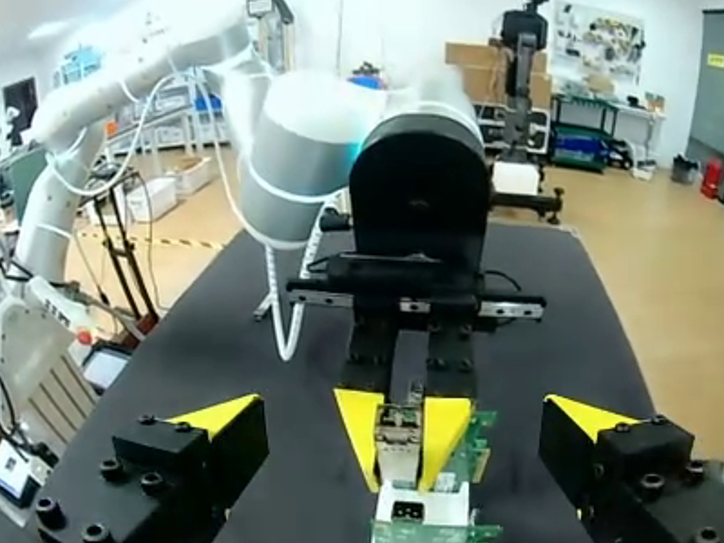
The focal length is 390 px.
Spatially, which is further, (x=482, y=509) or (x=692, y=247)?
(x=692, y=247)

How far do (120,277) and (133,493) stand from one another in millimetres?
1900

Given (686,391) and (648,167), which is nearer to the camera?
(686,391)

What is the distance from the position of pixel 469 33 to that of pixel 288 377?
13.102ft

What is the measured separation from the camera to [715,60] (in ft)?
7.840

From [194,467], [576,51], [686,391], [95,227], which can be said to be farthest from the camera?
[576,51]

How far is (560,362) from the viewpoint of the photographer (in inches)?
16.30

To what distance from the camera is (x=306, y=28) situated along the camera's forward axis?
3.560m

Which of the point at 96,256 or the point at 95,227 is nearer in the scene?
the point at 96,256

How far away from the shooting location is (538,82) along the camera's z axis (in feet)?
9.164

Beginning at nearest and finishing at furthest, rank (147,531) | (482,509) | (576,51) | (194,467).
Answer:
(147,531) < (194,467) < (482,509) < (576,51)

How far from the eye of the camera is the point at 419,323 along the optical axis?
19.6 centimetres

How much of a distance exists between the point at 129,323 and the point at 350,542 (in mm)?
867

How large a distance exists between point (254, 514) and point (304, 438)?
0.325ft

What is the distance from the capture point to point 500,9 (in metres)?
3.066

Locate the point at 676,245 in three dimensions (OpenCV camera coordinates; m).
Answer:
(2.173, -0.186, 2.008)

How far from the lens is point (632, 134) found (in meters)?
3.336

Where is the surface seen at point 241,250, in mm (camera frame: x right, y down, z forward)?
(-224, -38, 687)

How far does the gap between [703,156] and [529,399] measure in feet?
15.768

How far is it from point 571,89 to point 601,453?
14.320 ft

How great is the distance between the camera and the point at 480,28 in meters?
3.215

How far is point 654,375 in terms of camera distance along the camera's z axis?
3.909 feet

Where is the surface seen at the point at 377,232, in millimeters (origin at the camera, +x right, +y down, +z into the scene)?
(8, -20, 198)
